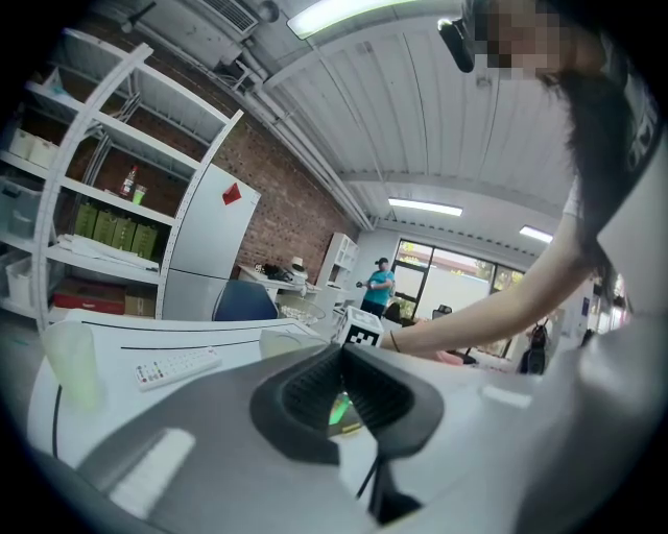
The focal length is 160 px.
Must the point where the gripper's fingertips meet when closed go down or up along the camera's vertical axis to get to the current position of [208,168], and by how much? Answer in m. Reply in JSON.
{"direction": "up", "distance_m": 0.807}

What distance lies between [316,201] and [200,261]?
2.303m

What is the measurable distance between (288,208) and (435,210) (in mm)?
2376

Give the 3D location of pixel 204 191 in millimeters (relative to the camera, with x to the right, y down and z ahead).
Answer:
(-1027, -580, 916)

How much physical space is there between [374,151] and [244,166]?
1.852 meters

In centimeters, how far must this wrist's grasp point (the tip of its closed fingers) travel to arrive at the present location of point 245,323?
53.5

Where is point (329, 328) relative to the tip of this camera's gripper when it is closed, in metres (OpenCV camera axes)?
(-0.191, 1.186, 2.940)

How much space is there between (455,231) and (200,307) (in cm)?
490.5

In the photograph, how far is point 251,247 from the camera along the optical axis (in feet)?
6.706

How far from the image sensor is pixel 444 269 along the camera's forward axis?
3.661 m

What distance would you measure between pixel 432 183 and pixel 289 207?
7.467 feet

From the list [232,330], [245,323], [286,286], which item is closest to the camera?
[232,330]

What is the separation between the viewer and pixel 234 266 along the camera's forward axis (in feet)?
6.192

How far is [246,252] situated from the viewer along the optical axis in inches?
79.04

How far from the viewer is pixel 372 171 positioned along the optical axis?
2548 millimetres

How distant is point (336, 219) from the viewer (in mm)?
3539

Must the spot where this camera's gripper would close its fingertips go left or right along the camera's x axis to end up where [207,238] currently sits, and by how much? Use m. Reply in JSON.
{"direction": "left", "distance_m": 1.074}

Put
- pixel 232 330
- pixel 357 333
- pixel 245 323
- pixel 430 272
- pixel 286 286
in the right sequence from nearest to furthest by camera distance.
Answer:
1. pixel 357 333
2. pixel 232 330
3. pixel 245 323
4. pixel 286 286
5. pixel 430 272

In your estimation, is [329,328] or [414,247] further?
[414,247]

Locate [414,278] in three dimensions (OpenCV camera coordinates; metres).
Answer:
(2.044, 0.323, 3.950)

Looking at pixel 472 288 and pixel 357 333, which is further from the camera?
pixel 472 288

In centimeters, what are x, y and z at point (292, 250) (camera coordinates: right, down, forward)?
(-80.9, -28.7, 271.4)

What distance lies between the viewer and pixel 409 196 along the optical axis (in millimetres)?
2864

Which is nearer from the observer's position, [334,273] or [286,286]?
[286,286]

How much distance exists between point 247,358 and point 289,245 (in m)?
2.441

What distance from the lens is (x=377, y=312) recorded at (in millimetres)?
2772

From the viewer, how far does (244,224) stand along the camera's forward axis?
1293 millimetres
